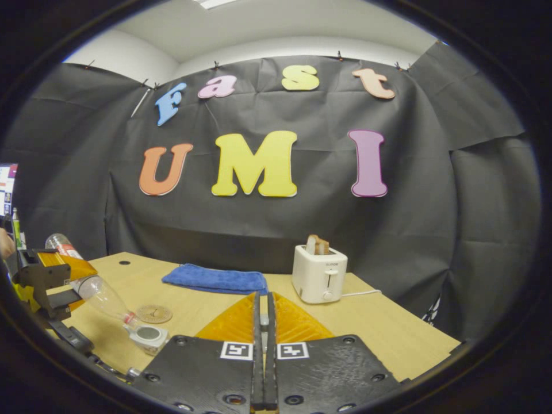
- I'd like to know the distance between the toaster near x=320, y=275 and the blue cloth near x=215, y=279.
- 356 mm
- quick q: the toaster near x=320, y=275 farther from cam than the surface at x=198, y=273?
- no
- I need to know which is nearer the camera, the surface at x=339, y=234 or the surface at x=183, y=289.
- the surface at x=183, y=289
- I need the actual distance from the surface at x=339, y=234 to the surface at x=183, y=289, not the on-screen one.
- 579 mm
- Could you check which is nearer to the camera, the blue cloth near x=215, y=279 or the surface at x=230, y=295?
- the surface at x=230, y=295
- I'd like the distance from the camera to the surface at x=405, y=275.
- 541 mm
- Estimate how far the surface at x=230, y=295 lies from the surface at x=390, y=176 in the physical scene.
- 705 mm
